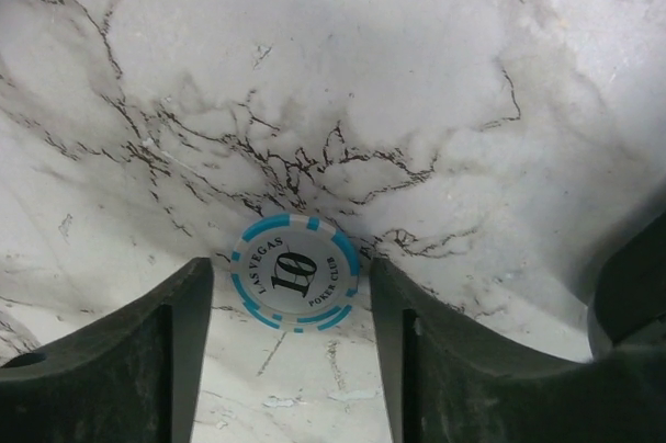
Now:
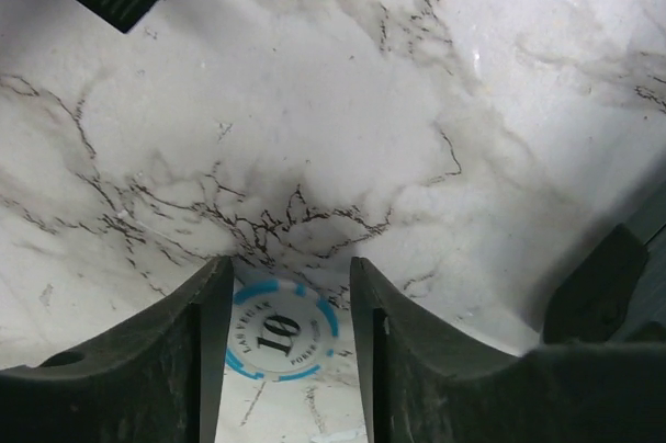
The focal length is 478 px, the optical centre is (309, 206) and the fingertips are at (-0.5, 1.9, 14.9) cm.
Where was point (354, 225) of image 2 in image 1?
[396, 170]
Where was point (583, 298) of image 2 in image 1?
[645, 266]
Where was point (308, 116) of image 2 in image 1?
[356, 43]
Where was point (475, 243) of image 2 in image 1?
[526, 199]
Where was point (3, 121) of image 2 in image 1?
[26, 31]
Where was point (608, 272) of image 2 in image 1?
out of view
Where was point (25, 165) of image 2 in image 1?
[48, 82]
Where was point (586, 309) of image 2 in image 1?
[647, 277]
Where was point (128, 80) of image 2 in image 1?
out of view
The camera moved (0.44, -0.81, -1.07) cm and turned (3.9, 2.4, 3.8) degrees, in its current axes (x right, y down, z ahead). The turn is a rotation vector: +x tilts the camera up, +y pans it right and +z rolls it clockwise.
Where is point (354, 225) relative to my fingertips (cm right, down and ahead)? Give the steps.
In image 1: (396, 170)
Lens distortion: small
Corrected for the turn = (396, 170) rotated by (-3.9, -2.4, -3.8) degrees = (374, 198)
Disparity in y = 198 − 225 = -27 px
Pixels from centre = 198 − 206 = -8 px
Depth = (focal length × move down − pixels from centre × move ahead) / disparity = (478 × (-0.81) − (-8) × (-1.07)) / (-27) = (-387.18 − 8.56) / (-27) = -395.74 / (-27) = 14.7 cm
Right of the camera = (x − centre x) × depth / focal length = (354 − 309) × 14.7 / 478 = 1.4 cm
Down from the camera = (y − centre y) × depth / focal length = (225 − 206) × 14.7 / 478 = 0.6 cm
From the fingertips = (right, down, depth) − fingertips = (1.4, 0.6, 14.7) − (-0.5, 1.9, 14.9) = (1.9, -1.3, -0.2) cm
Between the fingers? maybe
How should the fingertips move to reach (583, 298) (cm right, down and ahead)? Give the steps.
In image 1: (645, 266)
Lens distortion: small
Corrected for the turn = (645, 266) rotated by (-3.9, -2.4, -3.8) degrees = (623, 276)
Disparity in x = 623 − 583 = 40 px
Pixels from centre = 623 − 309 = 314 px
Depth = (focal length × move right − pixels from centre × move ahead) / disparity = (478 × 0.44 − 314 × (-1.07)) / 40 = (210.32 − (-335.98)) / 40 = 546.3 / 40 = 13.7 cm
Right of the camera = (x − centre x) × depth / focal length = (583 − 309) × 13.7 / 478 = 7.9 cm
Down from the camera = (y − centre y) × depth / focal length = (298 − 206) × 13.7 / 478 = 2.6 cm
From the fingertips = (right, down, depth) − fingertips = (7.9, 2.6, 13.7) − (-0.5, 1.9, 14.9) = (8.4, 0.7, -1.2) cm
Between the fingers? no
